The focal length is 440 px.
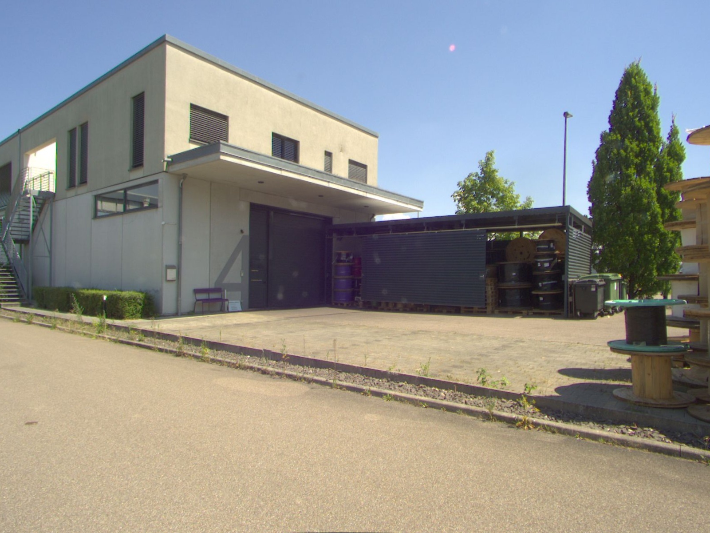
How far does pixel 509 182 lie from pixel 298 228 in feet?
40.4

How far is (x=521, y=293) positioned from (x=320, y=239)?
9711 mm

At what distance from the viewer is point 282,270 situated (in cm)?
1930

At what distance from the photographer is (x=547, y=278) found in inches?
602

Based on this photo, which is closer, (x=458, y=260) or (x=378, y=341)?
(x=378, y=341)

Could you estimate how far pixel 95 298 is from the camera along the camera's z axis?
1501 centimetres

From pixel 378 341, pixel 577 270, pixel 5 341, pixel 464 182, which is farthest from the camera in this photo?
pixel 464 182

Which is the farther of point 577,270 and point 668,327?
point 577,270

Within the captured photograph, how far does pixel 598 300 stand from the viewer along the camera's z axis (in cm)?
1368

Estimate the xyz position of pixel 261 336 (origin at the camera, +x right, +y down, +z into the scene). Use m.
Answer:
(-2.19, 1.57, 10.12)

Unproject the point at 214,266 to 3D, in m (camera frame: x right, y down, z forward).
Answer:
(-5.25, 0.00, 16.09)

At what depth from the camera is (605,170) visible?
18.2 metres

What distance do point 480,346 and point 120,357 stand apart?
23.7 ft

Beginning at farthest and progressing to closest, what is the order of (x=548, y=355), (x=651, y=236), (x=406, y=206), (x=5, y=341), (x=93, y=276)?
(x=406, y=206), (x=93, y=276), (x=651, y=236), (x=5, y=341), (x=548, y=355)

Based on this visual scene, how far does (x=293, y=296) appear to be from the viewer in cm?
1984

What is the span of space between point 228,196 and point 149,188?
152 inches

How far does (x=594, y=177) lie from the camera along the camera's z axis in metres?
18.6

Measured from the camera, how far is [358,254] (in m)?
23.1

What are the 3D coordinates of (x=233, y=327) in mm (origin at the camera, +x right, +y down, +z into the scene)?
(-3341, 1613, 11859)

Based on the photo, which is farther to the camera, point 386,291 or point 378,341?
point 386,291

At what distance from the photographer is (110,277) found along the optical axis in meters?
17.1

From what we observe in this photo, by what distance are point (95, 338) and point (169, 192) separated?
5.62m

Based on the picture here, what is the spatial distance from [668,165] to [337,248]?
547 inches
